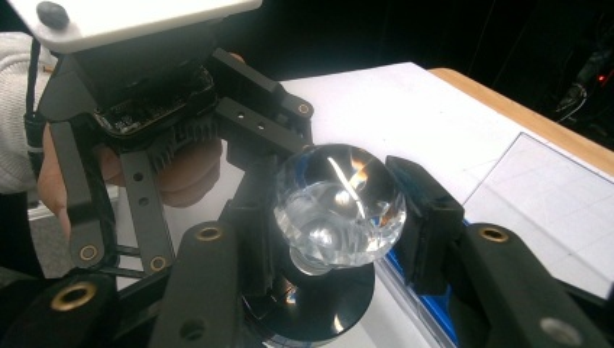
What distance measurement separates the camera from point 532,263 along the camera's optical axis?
61 millimetres

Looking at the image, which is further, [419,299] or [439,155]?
[439,155]

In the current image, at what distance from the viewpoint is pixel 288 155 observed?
0.462 ft

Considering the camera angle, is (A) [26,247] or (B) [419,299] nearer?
(B) [419,299]

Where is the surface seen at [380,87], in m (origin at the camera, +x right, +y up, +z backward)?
(0.116, 0.135, -0.495)

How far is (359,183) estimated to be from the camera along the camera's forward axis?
78 mm

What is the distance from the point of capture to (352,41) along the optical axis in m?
1.204

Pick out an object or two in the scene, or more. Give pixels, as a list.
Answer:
- faceted clear knob (338, 208)

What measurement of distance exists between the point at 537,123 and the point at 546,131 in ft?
0.069

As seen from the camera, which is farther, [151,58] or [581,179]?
[581,179]

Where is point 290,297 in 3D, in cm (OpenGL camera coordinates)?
(-0.5, -3.7, -9.5)

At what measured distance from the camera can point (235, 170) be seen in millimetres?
327

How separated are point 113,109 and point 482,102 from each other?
1.775 feet

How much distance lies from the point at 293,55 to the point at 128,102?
106.4cm

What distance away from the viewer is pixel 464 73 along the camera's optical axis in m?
1.376

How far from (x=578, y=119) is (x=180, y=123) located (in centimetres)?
208.9

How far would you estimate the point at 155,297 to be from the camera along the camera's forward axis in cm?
6.4

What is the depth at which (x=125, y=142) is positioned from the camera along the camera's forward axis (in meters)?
0.120
